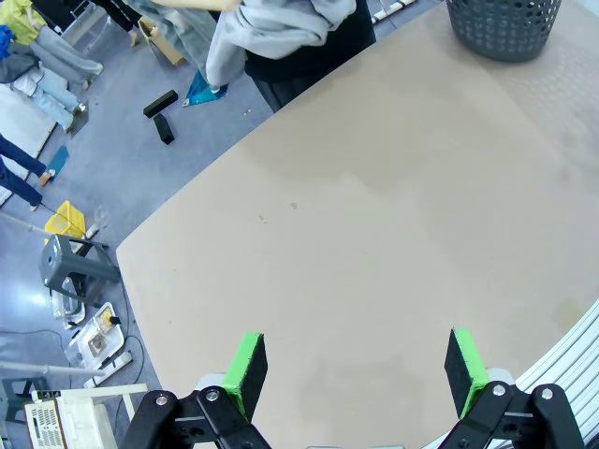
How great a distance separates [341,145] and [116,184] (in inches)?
79.98

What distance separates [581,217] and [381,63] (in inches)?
17.08

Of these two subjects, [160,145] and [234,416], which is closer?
[234,416]

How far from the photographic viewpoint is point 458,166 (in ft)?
1.505

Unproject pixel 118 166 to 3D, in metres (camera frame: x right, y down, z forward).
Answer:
(-1.273, -0.441, 2.130)

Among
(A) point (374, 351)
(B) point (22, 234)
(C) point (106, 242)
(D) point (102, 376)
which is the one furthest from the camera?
(B) point (22, 234)

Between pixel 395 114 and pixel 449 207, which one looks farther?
pixel 395 114

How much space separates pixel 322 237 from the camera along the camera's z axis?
0.504m

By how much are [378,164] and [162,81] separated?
231.7cm

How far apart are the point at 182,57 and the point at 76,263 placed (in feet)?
5.342

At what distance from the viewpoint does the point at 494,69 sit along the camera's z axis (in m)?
0.479

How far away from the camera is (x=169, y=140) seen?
196.3 cm

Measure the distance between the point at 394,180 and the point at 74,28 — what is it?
4637mm

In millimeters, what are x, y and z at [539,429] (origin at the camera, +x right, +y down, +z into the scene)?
(70, 58, 67)

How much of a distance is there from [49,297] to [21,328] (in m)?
0.609

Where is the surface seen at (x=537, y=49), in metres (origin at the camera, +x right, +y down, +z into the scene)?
(0.420, -0.316, 0.427)

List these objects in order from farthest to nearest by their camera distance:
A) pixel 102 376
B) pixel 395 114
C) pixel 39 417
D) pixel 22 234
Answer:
1. pixel 22 234
2. pixel 102 376
3. pixel 39 417
4. pixel 395 114

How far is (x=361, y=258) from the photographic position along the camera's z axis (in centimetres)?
47.2

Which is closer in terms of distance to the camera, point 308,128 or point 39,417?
point 308,128

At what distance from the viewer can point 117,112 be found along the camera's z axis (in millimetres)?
2367

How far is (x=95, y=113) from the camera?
2.524 meters

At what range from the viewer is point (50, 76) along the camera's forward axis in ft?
7.320

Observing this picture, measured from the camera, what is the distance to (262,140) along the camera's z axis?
59.9cm
